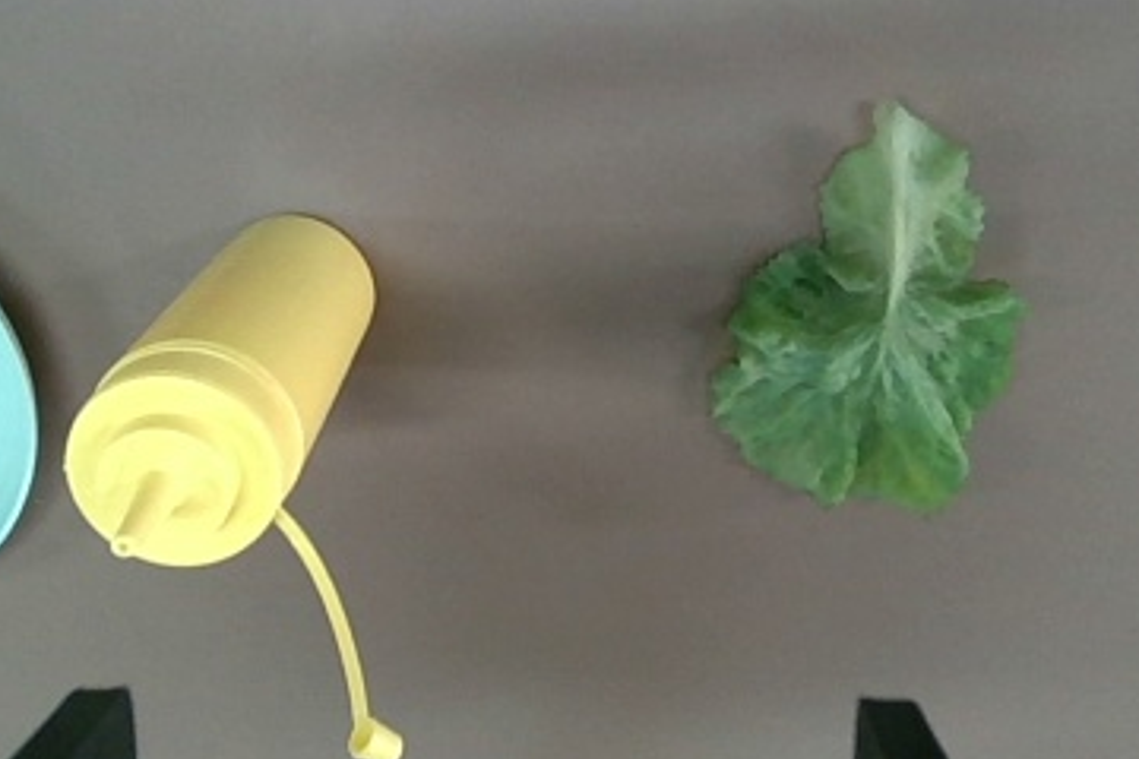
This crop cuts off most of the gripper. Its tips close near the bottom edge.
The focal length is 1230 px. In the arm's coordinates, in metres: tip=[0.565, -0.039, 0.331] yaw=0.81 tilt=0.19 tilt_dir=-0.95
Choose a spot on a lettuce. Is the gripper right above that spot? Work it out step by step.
Lettuce: at (871, 349)
Going straight down, the gripper lands at: (580, 184)
Error right in the image ≈ 0.115 m
Error up in the image ≈ -0.063 m
Image right, in the arm's axes = (cos(yaw), sin(yaw)) = (cos(0.81), sin(0.81)) = (0.689, 0.724)
Image up, in the arm's axes = (-sin(yaw), cos(yaw)) = (-0.724, 0.689)
Move = error right · image right + error up · image up = 0.115 · (0.689, 0.724) + (-0.063) · (-0.724, 0.689) = (0.125, 0.040) m
Goal = tip + move = (0.565, -0.039) + (0.125, 0.040) = (0.690, 0.001) m
Length of the move = √(0.125² + 0.040²) = 0.131 m
Lined up (within 0.02 m)? 0.131 ≥ 0.02, so no
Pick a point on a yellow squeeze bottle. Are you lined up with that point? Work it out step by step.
Yellow squeeze bottle: at (194, 434)
Going straight down, the gripper lands at: (580, 184)
Error right in the image ≈ -0.101 m
Error up in the image ≈ -0.033 m
Image right, in the arm's axes = (cos(yaw), sin(yaw)) = (cos(0.81), sin(0.81)) = (0.689, 0.724)
Image up, in the arm's axes = (-sin(yaw), cos(yaw)) = (-0.724, 0.689)
Move = error right · image right + error up · image up = -0.101 · (0.689, 0.724) + (-0.033) · (-0.724, 0.689) = (-0.046, -0.096) m
Goal = tip + move = (0.565, -0.039) + (-0.046, -0.096) = (0.519, -0.135) m
Length of the move = √((-0.046)² + (-0.096)²) = 0.106 m
Lined up (within 0.02 m)? 0.106 ≥ 0.02, so no
